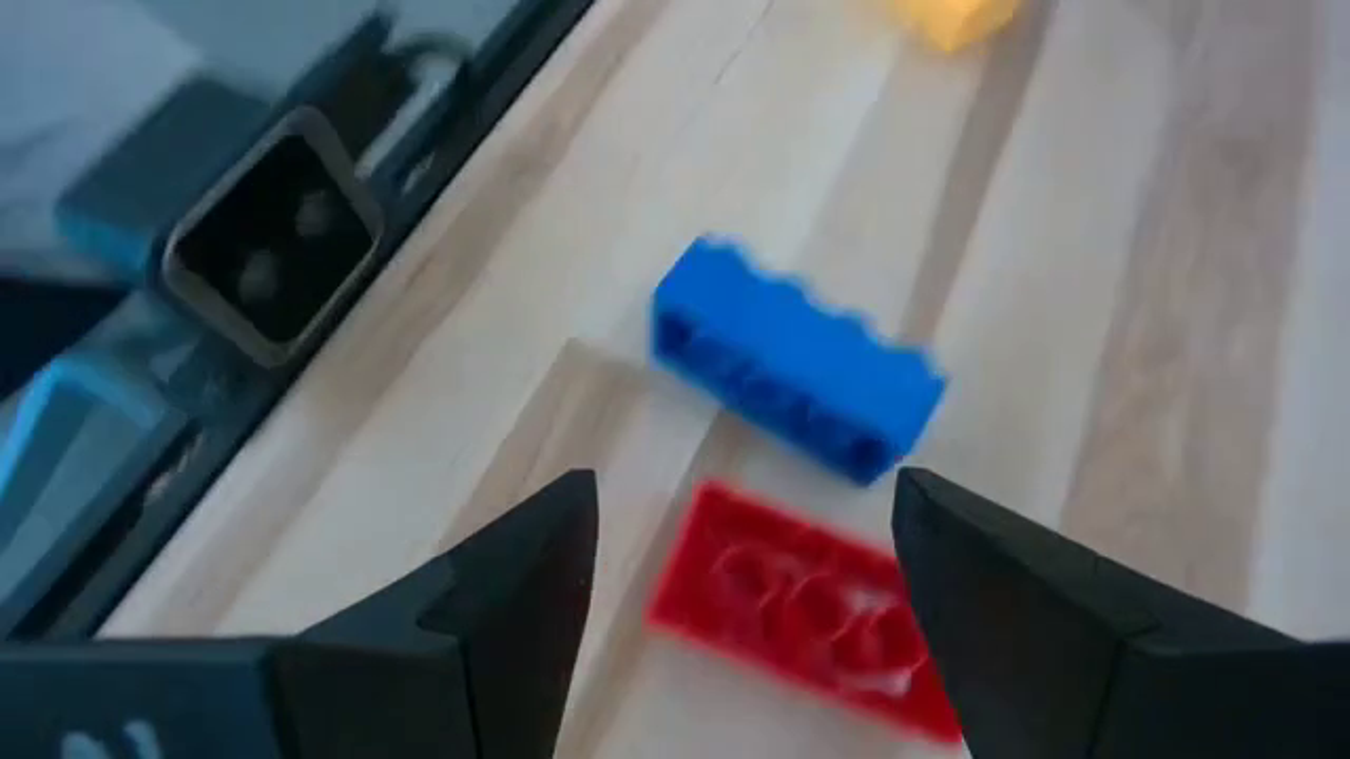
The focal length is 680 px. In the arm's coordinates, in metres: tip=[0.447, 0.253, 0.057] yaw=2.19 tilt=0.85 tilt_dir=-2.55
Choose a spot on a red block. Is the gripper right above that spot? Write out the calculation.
Red block: at (802, 618)
Spot straight below the gripper: (729, 546)
Error right in the picture ~ 0.015 m
Error up in the picture ~ -0.014 m
Picture right, in the arm's axes = (cos(yaw), sin(yaw)) = (cos(2.19), sin(2.19)) = (-0.580, 0.814)
Picture up, in the arm's axes = (-sin(yaw), cos(yaw)) = (-0.814, -0.580)
Move = error right * picture right + error up * picture up = 0.015 * (-0.580, 0.814) + (-0.014) * (-0.814, -0.580) = (0.003, 0.020) m
Goal = tip + move = (0.447, 0.253) + (0.003, 0.020) = (0.450, 0.273) m
Length of the move = sqrt(0.003**2 + 0.020**2) = 0.02022 m
Lined up (within 0.02 m)? 0.02022 >= 0.02, so no
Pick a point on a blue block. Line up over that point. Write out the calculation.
Blue block: at (798, 388)
Spot straight below the gripper: (729, 546)
Error right in the picture ~ 0.015 m
Error up in the picture ~ 0.031 m
Picture right, in the arm's axes = (cos(yaw), sin(yaw)) = (cos(2.19), sin(2.19)) = (-0.580, 0.814)
Picture up, in the arm's axes = (-sin(yaw), cos(yaw)) = (-0.814, -0.580)
Move = error right * picture right + error up * picture up = 0.015 * (-0.580, 0.814) + 0.031 * (-0.814, -0.580) = (-0.034, -0.006) m
Goal = tip + move = (0.447, 0.253) + (-0.034, -0.006) = (0.413, 0.247) m
Length of the move = sqrt((-0.034)**2 + (-0.006)**2) = 0.035 m
Lined up to begin with (within 0.02 m)? 0.035 >= 0.02, so no
